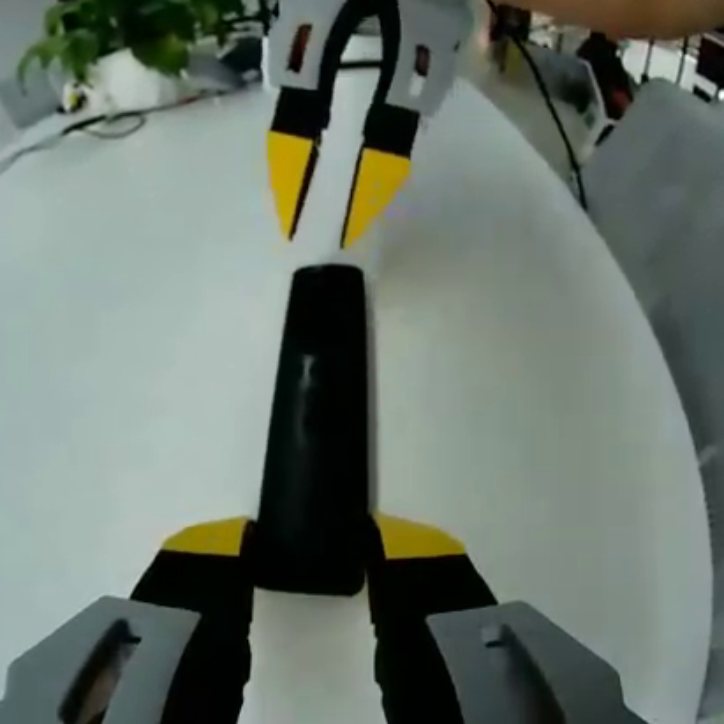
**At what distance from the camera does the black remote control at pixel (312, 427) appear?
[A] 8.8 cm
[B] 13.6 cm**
B

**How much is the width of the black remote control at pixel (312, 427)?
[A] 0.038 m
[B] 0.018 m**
A

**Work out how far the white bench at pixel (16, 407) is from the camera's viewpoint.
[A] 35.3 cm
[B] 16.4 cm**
B

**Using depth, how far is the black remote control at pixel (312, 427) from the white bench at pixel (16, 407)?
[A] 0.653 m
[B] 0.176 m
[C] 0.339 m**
B

